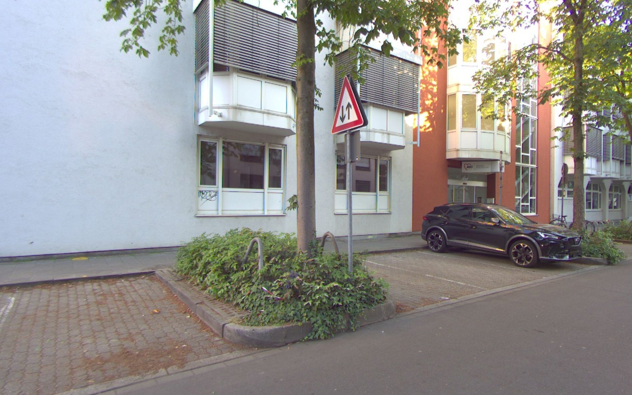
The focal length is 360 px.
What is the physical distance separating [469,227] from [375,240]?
327cm

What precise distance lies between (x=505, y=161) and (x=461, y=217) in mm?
11307

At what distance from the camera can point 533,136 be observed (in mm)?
21647

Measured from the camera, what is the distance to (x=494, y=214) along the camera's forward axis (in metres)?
9.83

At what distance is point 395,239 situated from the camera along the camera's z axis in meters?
12.4

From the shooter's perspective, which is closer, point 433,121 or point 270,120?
point 270,120

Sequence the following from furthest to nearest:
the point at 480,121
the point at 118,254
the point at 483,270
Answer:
the point at 480,121
the point at 118,254
the point at 483,270

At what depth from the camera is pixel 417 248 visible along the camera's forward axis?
11.2m

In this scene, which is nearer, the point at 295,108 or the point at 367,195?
the point at 295,108

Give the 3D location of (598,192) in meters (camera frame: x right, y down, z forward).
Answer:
(22.52, -0.34, 27.77)

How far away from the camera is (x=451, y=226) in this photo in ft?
34.7

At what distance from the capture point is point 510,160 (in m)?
19.9

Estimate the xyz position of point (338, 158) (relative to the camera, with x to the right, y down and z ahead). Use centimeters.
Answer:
(114, -183, 1767)

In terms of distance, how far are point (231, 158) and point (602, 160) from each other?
26174 millimetres

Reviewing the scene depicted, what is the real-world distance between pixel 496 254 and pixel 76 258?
10.6m

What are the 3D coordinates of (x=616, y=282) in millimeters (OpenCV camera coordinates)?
(5854, 1591, 6773)

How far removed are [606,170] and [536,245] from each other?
2223 cm

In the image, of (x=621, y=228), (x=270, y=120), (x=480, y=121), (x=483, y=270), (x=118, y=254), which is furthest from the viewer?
(x=480, y=121)

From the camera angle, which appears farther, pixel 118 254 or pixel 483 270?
pixel 118 254

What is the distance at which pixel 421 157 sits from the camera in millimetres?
15547

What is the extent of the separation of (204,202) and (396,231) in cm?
767

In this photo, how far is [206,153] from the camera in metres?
14.0

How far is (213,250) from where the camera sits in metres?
5.85
